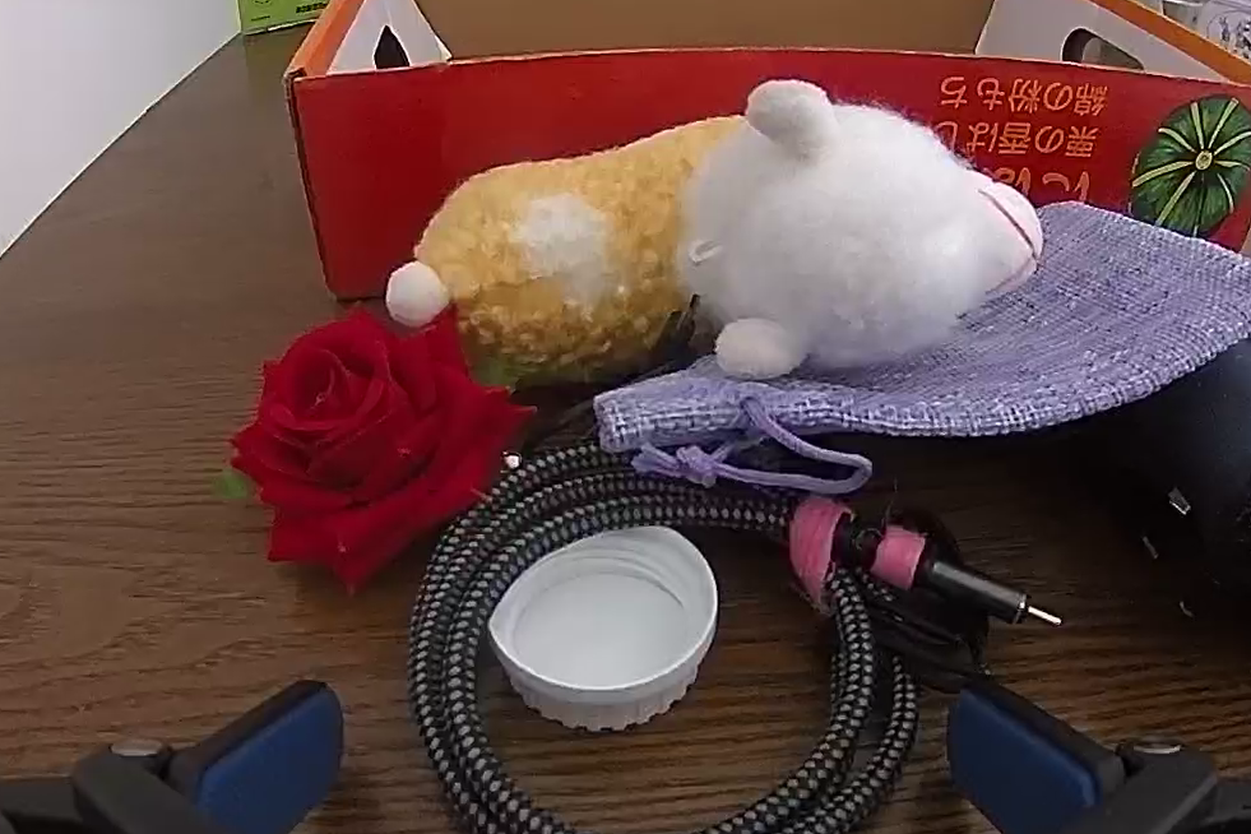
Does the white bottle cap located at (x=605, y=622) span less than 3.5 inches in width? Yes
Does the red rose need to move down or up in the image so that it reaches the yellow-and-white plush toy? up
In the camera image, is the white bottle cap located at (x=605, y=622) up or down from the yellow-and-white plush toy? down
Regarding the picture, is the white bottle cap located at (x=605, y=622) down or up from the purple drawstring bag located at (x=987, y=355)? down
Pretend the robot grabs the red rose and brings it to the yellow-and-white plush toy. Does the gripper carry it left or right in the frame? right
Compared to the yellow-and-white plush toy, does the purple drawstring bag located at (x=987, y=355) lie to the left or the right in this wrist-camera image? right
